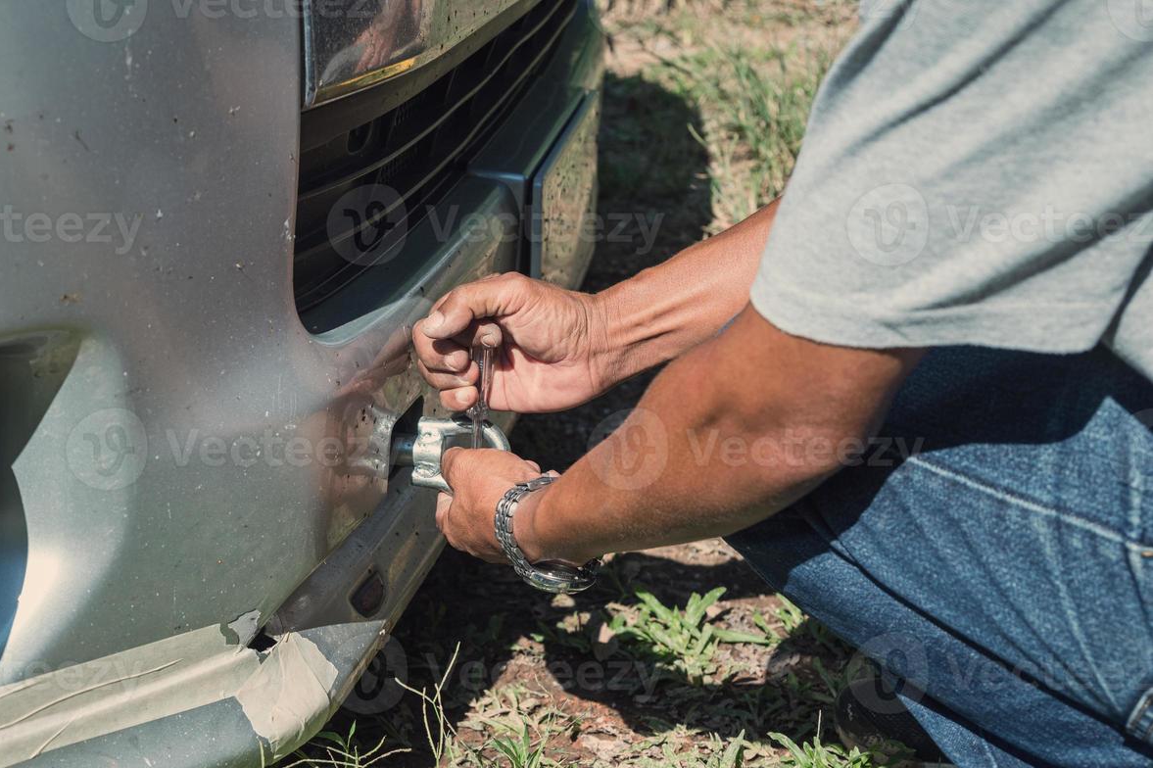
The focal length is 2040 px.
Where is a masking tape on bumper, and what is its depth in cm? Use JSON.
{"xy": [98, 710], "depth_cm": 131.7}
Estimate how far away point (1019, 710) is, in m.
1.35
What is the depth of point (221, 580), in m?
1.33
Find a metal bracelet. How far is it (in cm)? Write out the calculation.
Location: (545, 568)
Edge pixels: (504, 496), (569, 593)
Apparent size = sqrt((569 - 504)**2 + (593 - 496)**2) = 117 px
Real size ~ 8.4 cm
Distance from the camera = focal length * real size / apparent size = 2040 * 8.4 / 117 = 146.5 cm
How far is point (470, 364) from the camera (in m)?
1.57
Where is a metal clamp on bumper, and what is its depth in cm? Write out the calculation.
Location: (436, 447)
Edge pixels: (393, 461), (498, 427)
Apparent size = sqrt((498 - 393)**2 + (461 - 427)**2) = 110 px
Real size ~ 8.3 cm
Distance from the camera = focal length * real size / apparent size = 2040 * 8.3 / 110 = 153.9 cm
